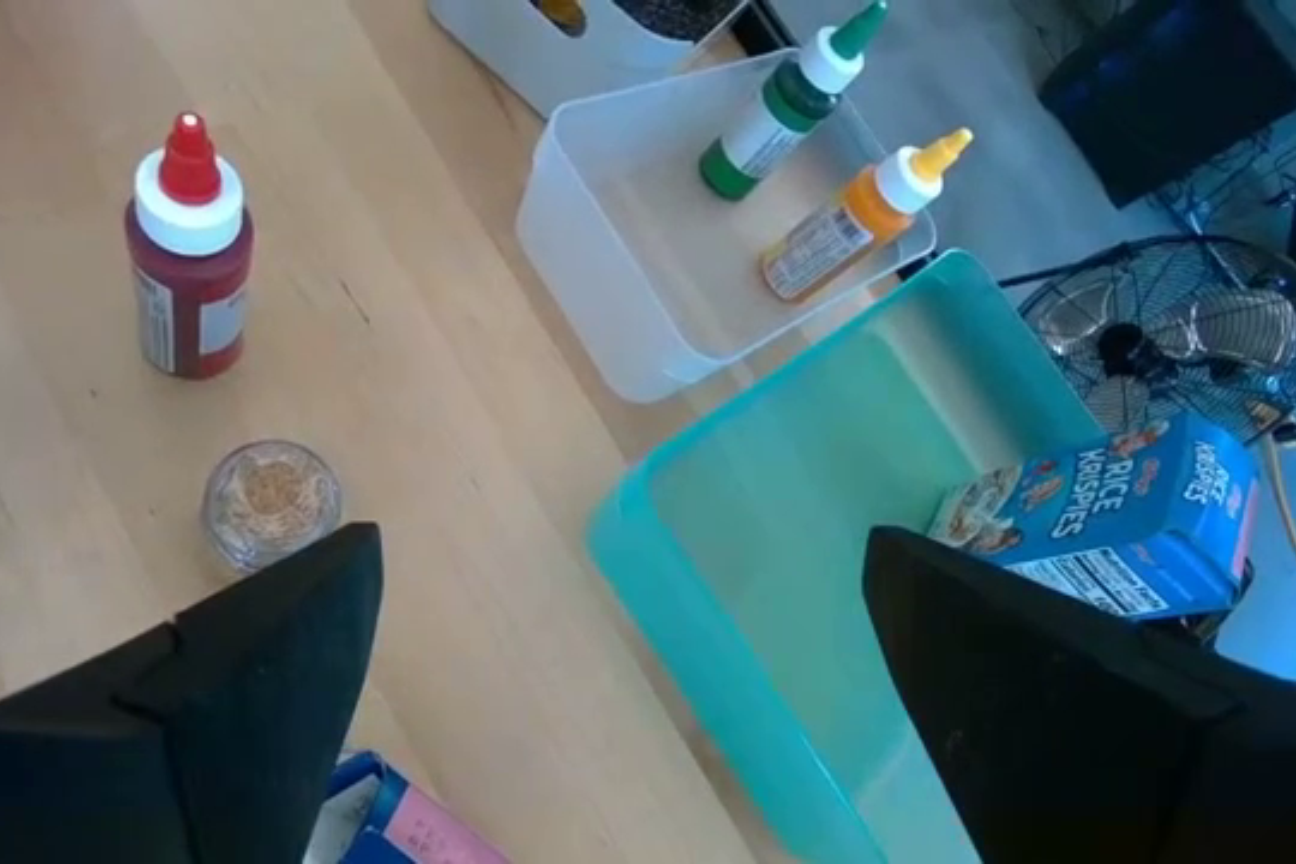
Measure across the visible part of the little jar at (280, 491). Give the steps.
True size ≈ 3.9 cm
Opposite edges: (209, 530), (329, 465)
Apparent size = √((329 - 209)² + (530 - 465)²) = 136 px
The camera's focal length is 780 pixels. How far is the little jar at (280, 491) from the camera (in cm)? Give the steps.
Distance from the camera = focal length × true size / apparent size = 780 × 3.9 / 136 = 22.4 cm
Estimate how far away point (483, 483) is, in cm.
32.0
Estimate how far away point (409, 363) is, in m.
0.33
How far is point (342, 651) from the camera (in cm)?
9.1
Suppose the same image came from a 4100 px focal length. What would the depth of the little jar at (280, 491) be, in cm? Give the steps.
Distance from the camera = focal length × true size / apparent size = 4100 × 3.9 / 136 = 117.6 cm
